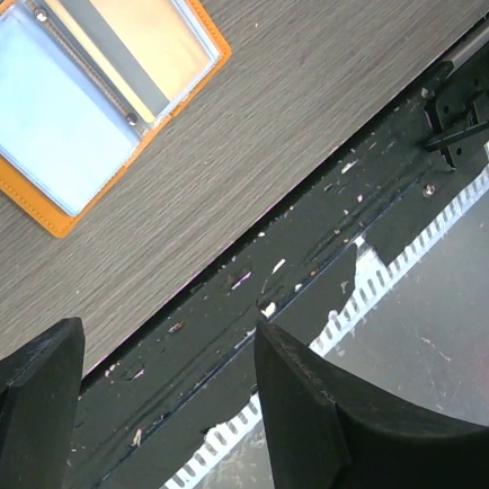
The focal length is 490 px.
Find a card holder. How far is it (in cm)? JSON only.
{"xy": [61, 86], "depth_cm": 25.7}
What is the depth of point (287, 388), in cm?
10.3
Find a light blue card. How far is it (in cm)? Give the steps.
Pixel: (15, 87)
Edges: (2, 153), (81, 72)
Span in pixels = √((81 - 2)² + (153 - 72)²) = 113 px
Real span ≈ 6.1 cm
Depth = focal length × real span / span in pixels = 490 × 6.1 / 113 = 26.5 cm
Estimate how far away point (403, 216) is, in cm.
40.6
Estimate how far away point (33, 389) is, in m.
0.096
